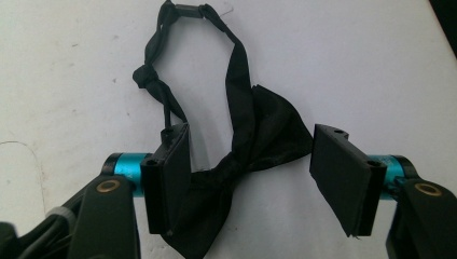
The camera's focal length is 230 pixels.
Suppose the image is cut in two down the middle and only the right piece is saved. Is the knot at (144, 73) in the saved piece? -> no
Turning the image 90 degrees counterclockwise, in which half would the knot land, top or bottom? -> bottom
